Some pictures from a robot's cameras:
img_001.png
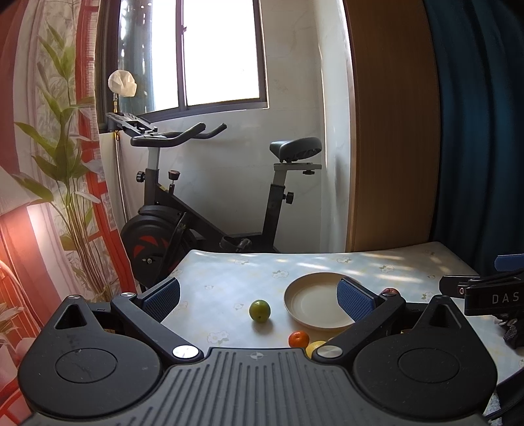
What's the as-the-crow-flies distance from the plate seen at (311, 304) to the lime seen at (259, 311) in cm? 12.7
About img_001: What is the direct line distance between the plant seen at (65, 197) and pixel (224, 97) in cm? 105.7
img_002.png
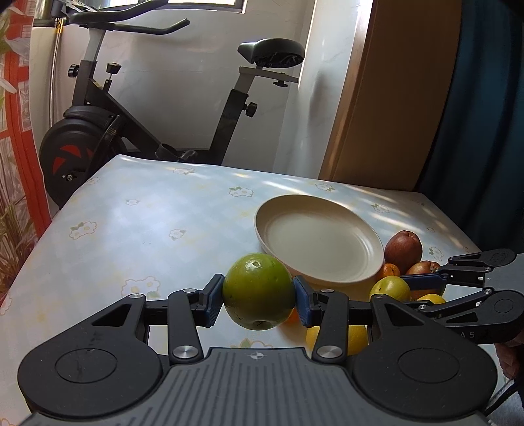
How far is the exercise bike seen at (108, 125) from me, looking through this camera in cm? 70.7
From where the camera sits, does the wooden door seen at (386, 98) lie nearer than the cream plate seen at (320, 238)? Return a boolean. False
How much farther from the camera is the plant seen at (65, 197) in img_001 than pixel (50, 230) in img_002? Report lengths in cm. 30.8
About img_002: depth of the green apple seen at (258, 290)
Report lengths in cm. 12.4
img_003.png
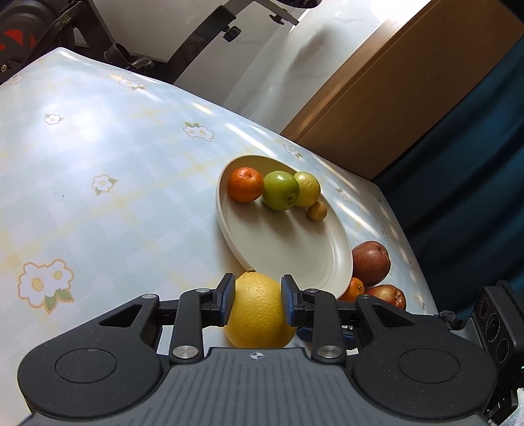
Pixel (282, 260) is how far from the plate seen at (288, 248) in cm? 2.0
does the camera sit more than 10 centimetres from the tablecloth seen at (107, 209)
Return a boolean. True
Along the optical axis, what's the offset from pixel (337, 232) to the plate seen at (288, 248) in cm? -5.6
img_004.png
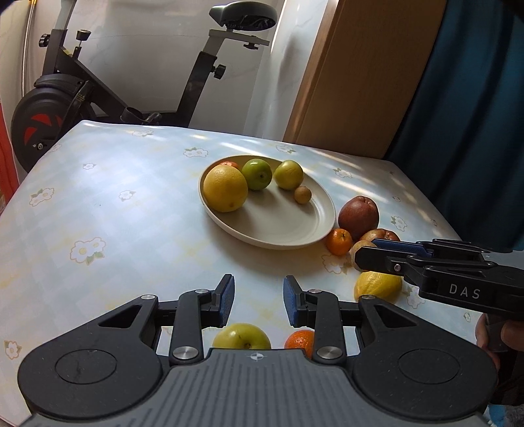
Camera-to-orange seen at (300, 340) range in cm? 20.0
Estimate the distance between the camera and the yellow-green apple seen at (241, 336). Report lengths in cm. 17.3
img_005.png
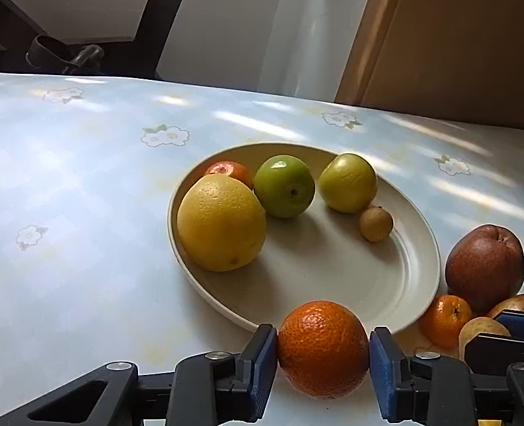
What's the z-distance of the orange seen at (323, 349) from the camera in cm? 14.4
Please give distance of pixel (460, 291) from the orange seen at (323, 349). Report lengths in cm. 20.0
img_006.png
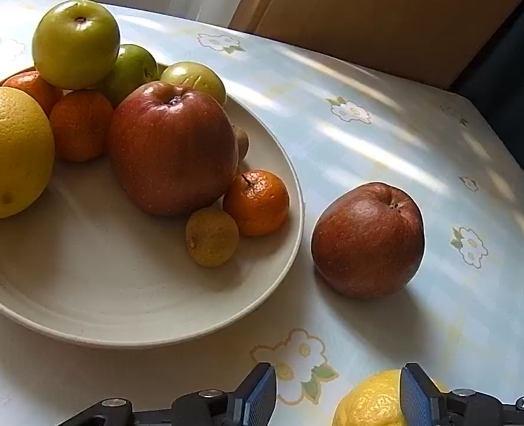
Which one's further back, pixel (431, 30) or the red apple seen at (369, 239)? pixel (431, 30)
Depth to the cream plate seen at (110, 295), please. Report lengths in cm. 18.9
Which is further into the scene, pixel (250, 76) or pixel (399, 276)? pixel (250, 76)
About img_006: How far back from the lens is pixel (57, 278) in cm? 18.3
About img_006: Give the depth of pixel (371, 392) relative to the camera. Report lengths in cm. 15.0
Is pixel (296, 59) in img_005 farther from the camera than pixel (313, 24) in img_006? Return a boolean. True
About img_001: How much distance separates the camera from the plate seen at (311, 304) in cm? 52.6
